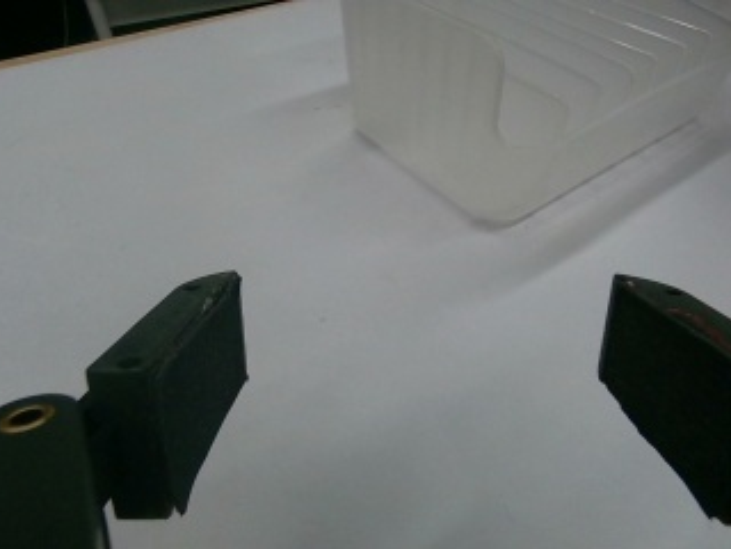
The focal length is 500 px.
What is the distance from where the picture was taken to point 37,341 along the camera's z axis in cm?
20.1

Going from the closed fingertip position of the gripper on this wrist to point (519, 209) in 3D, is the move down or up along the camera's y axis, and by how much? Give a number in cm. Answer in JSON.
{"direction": "up", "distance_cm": 4.0}

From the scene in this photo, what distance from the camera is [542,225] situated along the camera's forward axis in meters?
0.254

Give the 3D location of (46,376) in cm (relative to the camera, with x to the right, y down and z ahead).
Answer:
(-12.1, 3.9, 19.0)

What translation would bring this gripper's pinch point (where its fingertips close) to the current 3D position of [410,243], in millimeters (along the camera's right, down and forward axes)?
(10, -23, 129)

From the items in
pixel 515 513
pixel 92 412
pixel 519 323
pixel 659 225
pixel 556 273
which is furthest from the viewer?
pixel 659 225

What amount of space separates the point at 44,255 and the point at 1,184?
7.0cm

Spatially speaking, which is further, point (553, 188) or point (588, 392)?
point (553, 188)

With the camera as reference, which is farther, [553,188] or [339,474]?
[553,188]

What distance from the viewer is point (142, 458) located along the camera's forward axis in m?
0.067

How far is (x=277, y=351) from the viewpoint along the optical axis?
20.0 cm

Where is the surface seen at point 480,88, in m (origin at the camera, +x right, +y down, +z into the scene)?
(0.046, -0.074, 0.197)

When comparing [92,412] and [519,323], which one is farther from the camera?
[519,323]

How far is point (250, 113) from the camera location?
0.323 metres

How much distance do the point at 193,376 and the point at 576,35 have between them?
338mm

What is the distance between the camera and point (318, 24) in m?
0.422

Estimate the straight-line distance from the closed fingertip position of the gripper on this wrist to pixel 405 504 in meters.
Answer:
0.082

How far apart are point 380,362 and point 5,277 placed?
17.2 cm

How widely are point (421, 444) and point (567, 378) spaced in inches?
2.59

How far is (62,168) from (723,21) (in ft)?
1.264

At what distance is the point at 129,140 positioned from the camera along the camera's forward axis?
0.298m

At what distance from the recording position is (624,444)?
17.5 centimetres

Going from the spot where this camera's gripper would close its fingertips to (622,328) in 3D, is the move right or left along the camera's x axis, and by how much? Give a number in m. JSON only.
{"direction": "right", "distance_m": 0.036}

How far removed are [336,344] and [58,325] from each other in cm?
11.6

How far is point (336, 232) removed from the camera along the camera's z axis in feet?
0.812

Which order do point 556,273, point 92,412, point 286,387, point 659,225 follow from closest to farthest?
1. point 92,412
2. point 286,387
3. point 556,273
4. point 659,225

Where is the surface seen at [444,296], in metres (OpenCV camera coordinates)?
(0.035, 0.010, 0.221)
